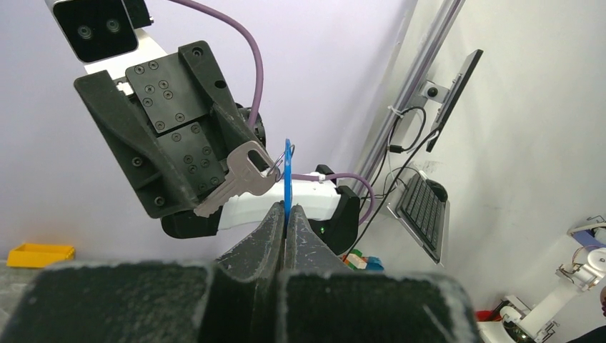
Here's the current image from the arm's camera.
what is distance of the spot at (169, 85) to the camera
Use cm. Reply in plain English.
About 20.9 centimetres.
Find the depth of the spot at (77, 217). Use cm. Reply in plain English.
It's 69.3 centimetres away.
If I'm looking through this camera, how far away is the spot at (525, 28)? Use cm. Reply in plain English.
The camera is 93.8 centimetres from the spot at (525, 28).
For this image, determine the depth of the spot at (329, 160). Use cm. Reply in plain English.
The spot at (329, 160) sits about 84.7 centimetres away.
